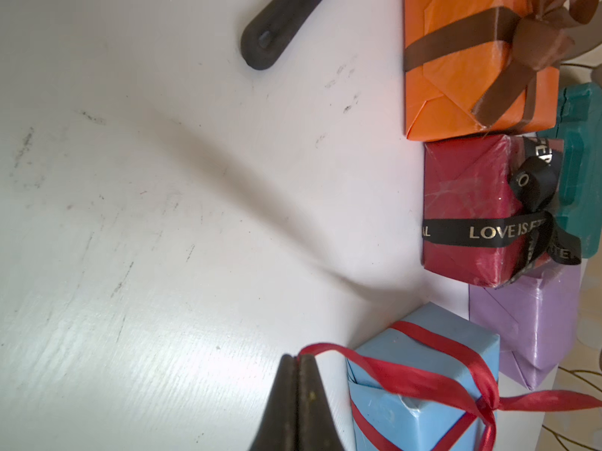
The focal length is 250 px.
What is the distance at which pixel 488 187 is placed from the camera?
229mm

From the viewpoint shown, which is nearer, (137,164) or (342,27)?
(137,164)

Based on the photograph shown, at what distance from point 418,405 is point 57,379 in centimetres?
24.4

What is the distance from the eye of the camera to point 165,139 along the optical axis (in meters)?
0.158

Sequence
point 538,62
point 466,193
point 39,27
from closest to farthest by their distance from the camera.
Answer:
point 39,27
point 538,62
point 466,193

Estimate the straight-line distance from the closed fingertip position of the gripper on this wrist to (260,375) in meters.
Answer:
0.133

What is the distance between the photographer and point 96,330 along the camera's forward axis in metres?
0.150

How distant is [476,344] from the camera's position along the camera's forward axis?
0.796 ft

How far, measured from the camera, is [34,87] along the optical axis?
0.127m

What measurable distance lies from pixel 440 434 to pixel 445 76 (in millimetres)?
283

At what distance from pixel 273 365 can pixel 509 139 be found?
271 mm

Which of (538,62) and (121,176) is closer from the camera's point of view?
(121,176)

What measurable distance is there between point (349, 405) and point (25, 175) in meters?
0.309

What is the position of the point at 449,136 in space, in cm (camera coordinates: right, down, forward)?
(13.2, -7.5, 22.5)

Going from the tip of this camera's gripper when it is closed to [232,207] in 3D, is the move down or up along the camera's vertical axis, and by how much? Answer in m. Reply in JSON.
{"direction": "up", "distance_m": 0.063}

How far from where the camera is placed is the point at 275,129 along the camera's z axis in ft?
0.630

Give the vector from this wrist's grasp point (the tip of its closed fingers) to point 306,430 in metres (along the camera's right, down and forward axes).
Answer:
(0.002, -0.004, -0.035)

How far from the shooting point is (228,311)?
7.42 inches

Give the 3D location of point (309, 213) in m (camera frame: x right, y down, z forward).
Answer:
(0.007, -0.009, 0.214)

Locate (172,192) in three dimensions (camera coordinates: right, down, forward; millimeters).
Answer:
(-84, -20, 163)

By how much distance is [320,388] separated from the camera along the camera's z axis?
7.5 centimetres

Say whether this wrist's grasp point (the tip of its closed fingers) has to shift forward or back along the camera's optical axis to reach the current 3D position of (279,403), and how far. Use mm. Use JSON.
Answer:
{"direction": "back", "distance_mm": 26}

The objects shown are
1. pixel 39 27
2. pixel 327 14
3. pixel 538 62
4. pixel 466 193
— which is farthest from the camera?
pixel 466 193

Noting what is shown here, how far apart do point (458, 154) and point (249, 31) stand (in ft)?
0.694

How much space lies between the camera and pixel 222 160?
176mm

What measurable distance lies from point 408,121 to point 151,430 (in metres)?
0.321

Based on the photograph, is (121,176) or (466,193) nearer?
(121,176)
